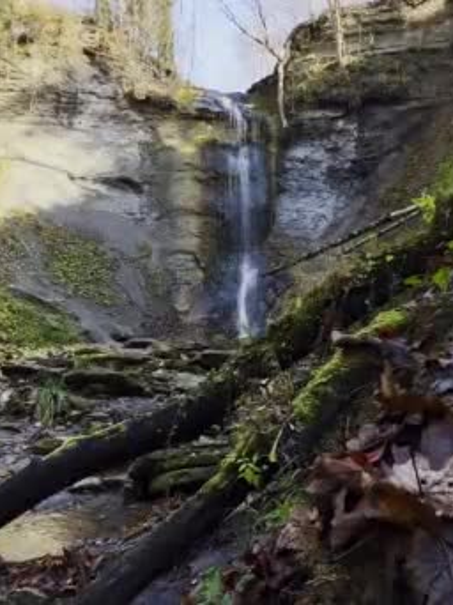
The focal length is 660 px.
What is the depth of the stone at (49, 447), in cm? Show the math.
Endpoints: (29, 449), (64, 441)
Physical size ≈ 36.4 cm
Size in the image = √((64 − 29)² + (449 − 441)²) = 36 px
Distance = focal length × physical size ÷ size in the image = 660 × 36.4 ÷ 36 = 667.3 cm
